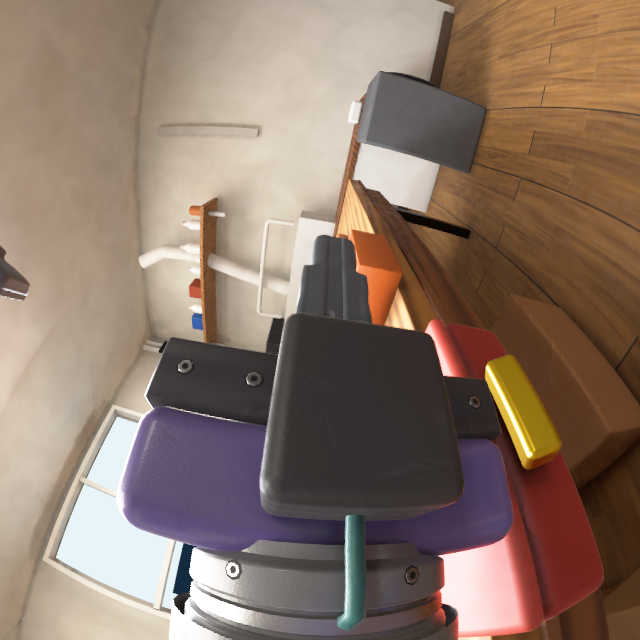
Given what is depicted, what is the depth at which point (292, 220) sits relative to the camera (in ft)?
9.645

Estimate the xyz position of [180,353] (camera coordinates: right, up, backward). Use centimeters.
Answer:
(-3.6, -0.9, -7.0)

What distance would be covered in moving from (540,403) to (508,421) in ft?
0.056

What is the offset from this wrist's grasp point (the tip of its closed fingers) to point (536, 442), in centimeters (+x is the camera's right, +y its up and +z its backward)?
(8.2, -8.2, 6.5)

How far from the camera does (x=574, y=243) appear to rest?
2.512ft

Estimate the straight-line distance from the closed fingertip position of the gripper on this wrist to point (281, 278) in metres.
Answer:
3.239

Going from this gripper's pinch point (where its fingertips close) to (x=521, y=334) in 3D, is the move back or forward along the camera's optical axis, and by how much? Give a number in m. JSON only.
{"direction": "forward", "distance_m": 0.569}

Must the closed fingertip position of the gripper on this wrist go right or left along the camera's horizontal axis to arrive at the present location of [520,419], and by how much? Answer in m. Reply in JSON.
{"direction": "right", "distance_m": 0.080}

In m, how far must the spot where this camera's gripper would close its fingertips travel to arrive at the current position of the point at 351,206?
1.202

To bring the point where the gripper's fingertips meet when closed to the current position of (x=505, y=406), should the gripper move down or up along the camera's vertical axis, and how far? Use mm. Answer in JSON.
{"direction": "down", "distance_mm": 72}

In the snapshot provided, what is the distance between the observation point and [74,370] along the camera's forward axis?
6.996 ft

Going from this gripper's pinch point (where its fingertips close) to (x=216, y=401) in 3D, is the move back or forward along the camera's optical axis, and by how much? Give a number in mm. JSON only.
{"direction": "back", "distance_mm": 92}

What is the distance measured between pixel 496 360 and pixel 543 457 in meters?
0.057

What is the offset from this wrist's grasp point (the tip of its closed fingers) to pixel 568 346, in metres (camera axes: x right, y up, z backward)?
(0.660, -0.104, -0.441)

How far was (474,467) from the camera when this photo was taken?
5.9 cm

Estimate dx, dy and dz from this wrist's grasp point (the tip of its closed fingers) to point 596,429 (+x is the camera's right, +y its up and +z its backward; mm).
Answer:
(576, -263, -243)

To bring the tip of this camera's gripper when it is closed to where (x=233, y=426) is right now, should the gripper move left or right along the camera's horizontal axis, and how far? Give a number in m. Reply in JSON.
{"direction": "left", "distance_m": 0.024}

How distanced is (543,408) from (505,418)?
1.9cm

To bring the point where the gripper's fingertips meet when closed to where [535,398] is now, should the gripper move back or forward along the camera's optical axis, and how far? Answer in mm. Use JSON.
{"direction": "back", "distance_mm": 50}

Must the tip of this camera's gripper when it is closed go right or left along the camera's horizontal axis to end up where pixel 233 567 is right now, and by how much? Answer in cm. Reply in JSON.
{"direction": "left", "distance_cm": 2.1}
